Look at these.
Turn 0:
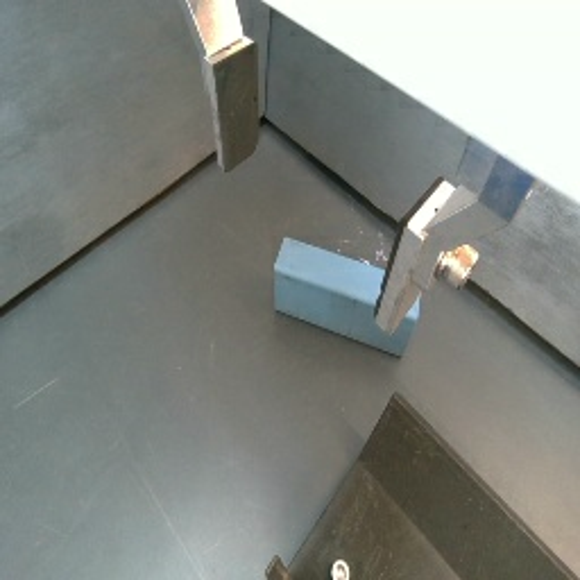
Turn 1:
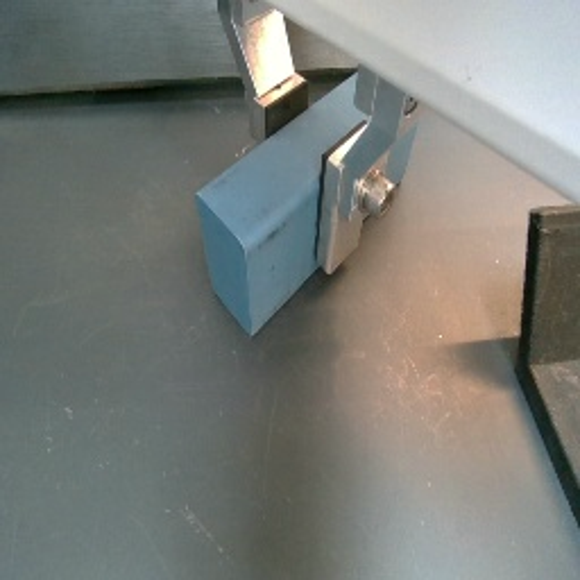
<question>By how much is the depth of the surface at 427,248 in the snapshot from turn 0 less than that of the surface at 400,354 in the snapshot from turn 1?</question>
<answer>2.4 centimetres.</answer>
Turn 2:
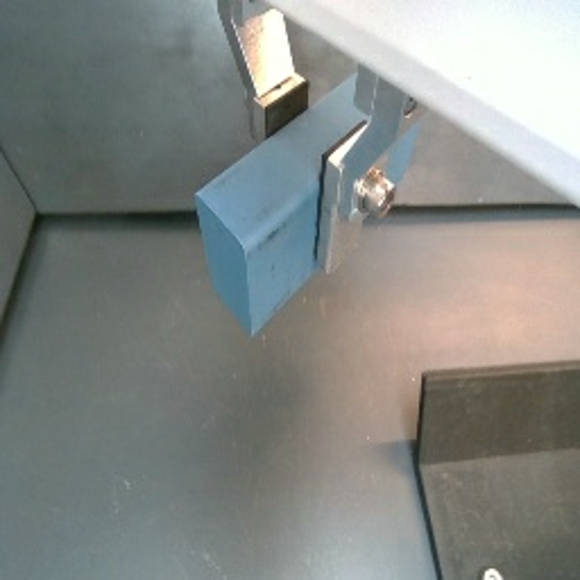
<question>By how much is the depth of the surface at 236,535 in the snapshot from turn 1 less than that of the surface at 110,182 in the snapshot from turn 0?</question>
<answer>20.5 centimetres.</answer>
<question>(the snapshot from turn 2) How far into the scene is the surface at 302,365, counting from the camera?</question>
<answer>22.7 centimetres.</answer>
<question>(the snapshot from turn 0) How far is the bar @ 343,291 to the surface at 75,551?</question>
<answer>20.0 centimetres.</answer>
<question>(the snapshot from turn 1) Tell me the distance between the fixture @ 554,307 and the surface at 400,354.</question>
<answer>5.2 centimetres.</answer>
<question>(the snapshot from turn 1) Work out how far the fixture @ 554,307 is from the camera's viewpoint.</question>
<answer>12.0 centimetres.</answer>
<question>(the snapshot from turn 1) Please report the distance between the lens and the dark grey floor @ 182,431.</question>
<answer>11.8 centimetres.</answer>
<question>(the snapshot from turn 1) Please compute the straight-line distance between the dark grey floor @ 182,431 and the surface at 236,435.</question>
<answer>1.8 centimetres.</answer>
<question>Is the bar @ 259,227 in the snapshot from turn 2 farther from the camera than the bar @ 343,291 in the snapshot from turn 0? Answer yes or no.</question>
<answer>No.</answer>
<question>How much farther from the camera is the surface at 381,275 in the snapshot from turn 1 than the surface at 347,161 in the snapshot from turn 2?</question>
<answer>3.3 centimetres.</answer>
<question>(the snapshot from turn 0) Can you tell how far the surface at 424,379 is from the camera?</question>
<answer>25.4 centimetres.</answer>
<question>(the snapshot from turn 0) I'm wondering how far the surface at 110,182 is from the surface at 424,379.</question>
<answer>28.6 centimetres.</answer>
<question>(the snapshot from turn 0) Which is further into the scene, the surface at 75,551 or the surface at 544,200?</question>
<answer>The surface at 544,200.</answer>
